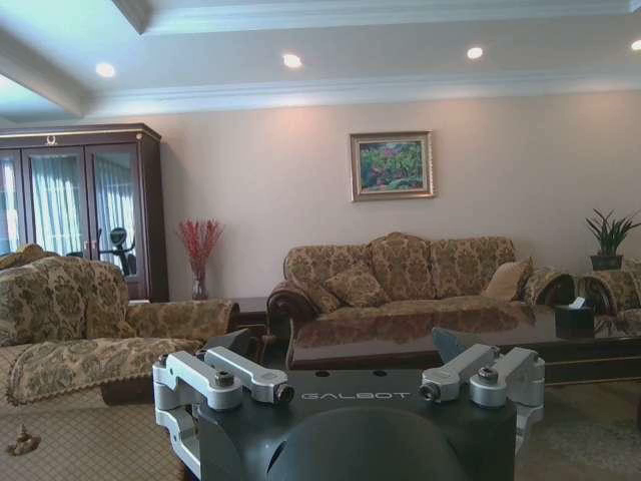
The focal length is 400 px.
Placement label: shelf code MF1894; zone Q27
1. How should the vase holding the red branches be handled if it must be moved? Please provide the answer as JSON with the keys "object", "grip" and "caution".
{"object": "vase with red branches", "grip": "hold the body of the vase gently but securely", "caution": "keep it upright and avoid catching the branches"}
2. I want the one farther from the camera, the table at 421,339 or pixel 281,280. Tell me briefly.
Looking at the table at 421,339 and pixel 281,280, the one further back is pixel 281,280.
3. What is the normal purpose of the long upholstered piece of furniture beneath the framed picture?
Seating several people
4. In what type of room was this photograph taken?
A living room
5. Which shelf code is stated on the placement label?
The shelf code stated on the placement label is MF1894.
